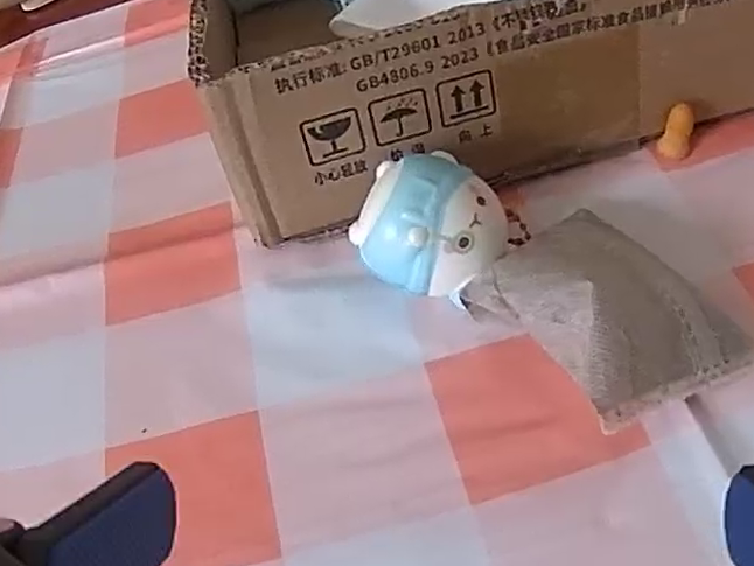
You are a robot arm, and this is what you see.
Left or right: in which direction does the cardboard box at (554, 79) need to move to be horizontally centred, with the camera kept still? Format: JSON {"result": "left"}
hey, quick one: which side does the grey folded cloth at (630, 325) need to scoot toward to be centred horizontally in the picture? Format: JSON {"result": "left"}
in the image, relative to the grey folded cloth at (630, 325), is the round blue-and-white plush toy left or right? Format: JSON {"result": "left"}
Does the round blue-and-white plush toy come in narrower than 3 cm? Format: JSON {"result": false}
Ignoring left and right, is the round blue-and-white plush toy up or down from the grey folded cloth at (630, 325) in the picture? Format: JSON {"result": "up"}
